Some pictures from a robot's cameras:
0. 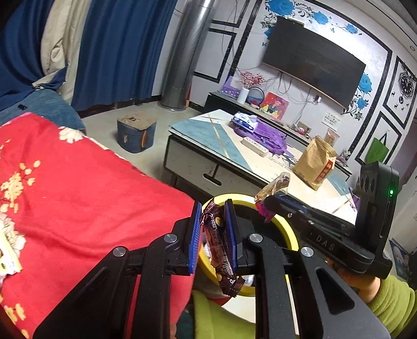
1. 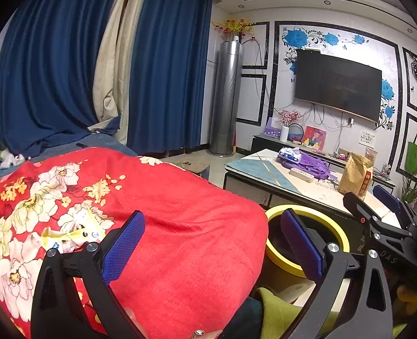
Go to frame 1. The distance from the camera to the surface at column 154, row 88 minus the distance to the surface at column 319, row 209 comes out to 103 cm.
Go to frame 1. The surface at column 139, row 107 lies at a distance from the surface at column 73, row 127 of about 76 cm.
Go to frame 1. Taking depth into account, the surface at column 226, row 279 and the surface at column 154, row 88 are 196 cm apart.
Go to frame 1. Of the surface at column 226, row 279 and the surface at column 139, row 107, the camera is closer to the surface at column 226, row 279.
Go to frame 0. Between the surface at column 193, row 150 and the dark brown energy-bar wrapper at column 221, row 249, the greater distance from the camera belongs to the surface at column 193, row 150.
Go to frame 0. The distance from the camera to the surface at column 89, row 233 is 18 cm.
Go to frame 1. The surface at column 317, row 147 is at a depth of 181 cm.
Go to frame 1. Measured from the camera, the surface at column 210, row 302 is 15 cm away.
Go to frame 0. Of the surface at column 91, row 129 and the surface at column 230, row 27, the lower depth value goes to the surface at column 91, row 129.
